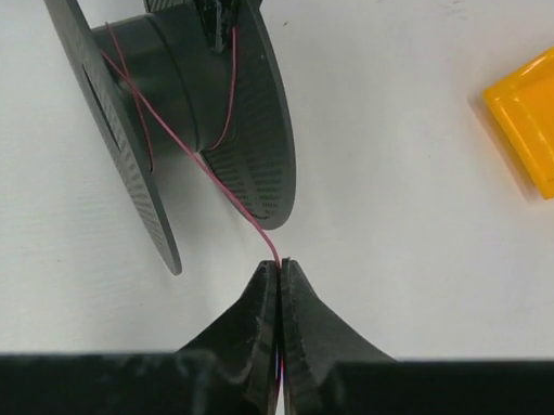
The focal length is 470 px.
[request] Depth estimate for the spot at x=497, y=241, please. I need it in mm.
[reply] It's roughly 435mm from the lens.
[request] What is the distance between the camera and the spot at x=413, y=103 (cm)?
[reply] The camera is 44.8cm from the spot at x=413, y=103.
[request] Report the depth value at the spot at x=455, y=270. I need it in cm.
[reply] I'd say 41.5cm.
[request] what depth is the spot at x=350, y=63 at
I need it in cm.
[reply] Roughly 44.0cm.
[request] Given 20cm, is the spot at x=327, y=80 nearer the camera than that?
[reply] no
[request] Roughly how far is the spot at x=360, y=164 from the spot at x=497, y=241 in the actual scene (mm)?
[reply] About 152mm, straight-line.
